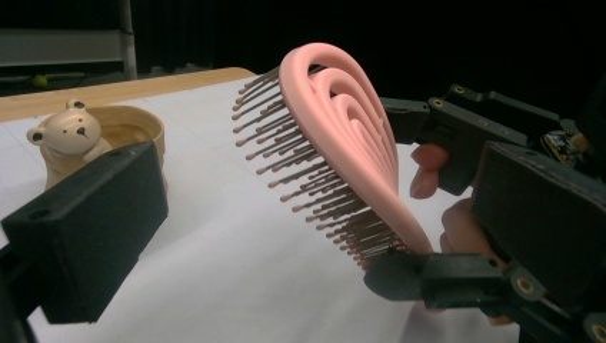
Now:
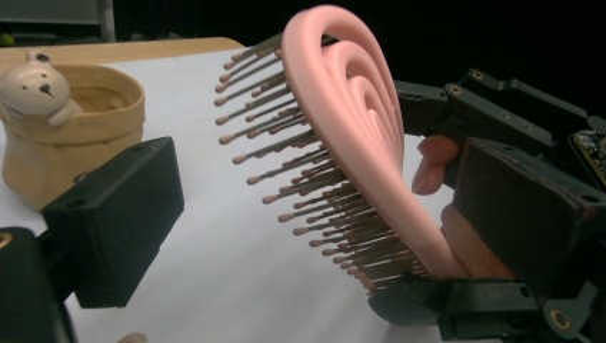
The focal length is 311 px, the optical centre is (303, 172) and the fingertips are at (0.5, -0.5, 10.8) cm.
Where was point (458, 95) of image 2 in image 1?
[439, 107]
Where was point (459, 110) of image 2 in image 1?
[444, 120]
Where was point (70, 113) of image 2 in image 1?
[101, 150]
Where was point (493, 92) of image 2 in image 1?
[473, 103]
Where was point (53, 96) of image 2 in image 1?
[87, 136]
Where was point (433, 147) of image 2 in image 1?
[425, 155]
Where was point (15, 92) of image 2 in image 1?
[56, 135]
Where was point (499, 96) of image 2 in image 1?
[478, 106]
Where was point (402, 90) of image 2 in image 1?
[388, 105]
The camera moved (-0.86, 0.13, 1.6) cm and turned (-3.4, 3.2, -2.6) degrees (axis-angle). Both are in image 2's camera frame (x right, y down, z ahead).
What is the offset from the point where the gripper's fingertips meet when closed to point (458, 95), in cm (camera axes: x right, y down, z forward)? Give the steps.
In image 1: (439, 107)
Lens distortion: small
With the camera's turn undone = (439, 107) rotated by (3.4, -3.2, 2.6) degrees = (424, 95)
Parallax in x = 424 - 458 = -34 px
Pixels from centre = 424 - 303 = 121 px
Depth = (focal length × move right - pixels from centre × move ahead) / parallax = (311 × (-0.86) - 121 × 1.6) / (-34) = (-267.46 - 193.6) / (-34) = -461.06 / (-34) = 13.6 cm
Right of the camera = (x - centre x) × depth / focal length = (458 - 303) × 13.6 / 311 = 6.8 cm
Down from the camera = (y - centre y) × depth / focal length = (95 - 172) × 13.6 / 311 = -3.4 cm
Offset = (right, down, depth) - fingertips = (6.8, -3.4, 13.6) - (0.5, -0.5, 10.8) = (6.3, -2.9, 2.8) cm
Between the fingers? no
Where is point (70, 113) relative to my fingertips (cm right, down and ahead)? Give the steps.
In image 1: (101, 150)
Lens distortion: small
With the camera's turn undone = (101, 150) rotated by (3.4, -3.2, 2.6) degrees = (76, 120)
Parallax in y = 120 - 113 = 7 px, too small to triangulate
Depth ≈ 17.2 cm
Right of the camera = (x - centre x) × depth / focal length = (70 - 303) × 17.2 / 311 = -12.9 cm
Down from the camera = (y - centre y) × depth / focal length = (113 - 172) × 17.2 / 311 = -3.3 cm
Offset = (right, down, depth) - fingertips = (-12.9, -3.3, 17.2) - (0.5, -0.5, 10.8) = (-13.4, -2.8, 6.4) cm
Between the fingers? no
